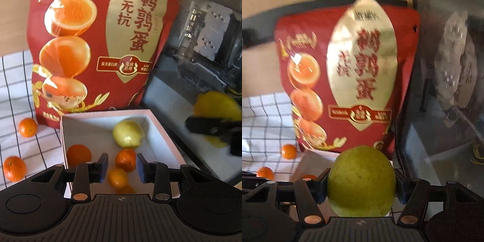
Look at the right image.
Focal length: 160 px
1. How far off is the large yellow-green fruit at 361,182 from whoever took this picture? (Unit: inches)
approx. 3.8 in
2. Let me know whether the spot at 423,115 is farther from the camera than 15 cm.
yes
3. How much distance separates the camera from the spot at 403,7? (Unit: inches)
approx. 8.8 in
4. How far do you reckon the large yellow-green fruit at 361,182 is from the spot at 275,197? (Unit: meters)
approx. 0.053 m
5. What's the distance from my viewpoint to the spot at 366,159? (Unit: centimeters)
approx. 11.1 cm
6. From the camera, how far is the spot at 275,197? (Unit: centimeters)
approx. 6.5 cm
